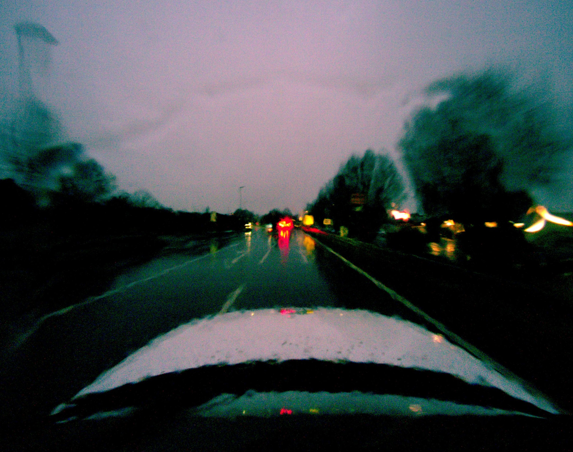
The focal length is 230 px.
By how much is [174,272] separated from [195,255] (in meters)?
28.6

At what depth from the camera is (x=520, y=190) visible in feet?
23.5

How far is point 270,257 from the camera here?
33.5 meters

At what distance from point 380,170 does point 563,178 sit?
503 inches

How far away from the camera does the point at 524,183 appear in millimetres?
6531

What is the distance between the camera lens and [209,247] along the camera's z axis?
35709 mm

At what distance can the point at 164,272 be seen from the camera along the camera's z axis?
7.39 m

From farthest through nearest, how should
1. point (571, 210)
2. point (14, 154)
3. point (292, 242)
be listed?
point (292, 242), point (571, 210), point (14, 154)

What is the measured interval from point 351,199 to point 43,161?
49.1 feet

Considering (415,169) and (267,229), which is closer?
(415,169)

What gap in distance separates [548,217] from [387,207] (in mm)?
34302

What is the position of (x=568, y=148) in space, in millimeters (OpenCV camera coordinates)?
(8384, -2290, 6458)

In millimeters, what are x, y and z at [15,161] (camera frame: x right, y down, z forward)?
(-11711, -2759, 10117)

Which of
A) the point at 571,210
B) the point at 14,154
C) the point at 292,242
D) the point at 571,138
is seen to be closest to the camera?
the point at 571,138

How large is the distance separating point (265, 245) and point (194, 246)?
10.0 metres

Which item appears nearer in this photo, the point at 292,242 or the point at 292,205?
the point at 292,205

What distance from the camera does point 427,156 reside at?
7.43 meters

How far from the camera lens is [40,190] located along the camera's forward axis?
10893 mm

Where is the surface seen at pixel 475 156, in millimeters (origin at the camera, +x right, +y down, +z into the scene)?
(6658, -2428, 7729)

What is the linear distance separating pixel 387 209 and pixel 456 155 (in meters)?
11.2

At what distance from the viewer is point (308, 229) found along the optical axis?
46498 mm

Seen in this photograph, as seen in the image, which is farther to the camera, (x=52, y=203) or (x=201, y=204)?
(x=201, y=204)

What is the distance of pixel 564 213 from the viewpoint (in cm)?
3131
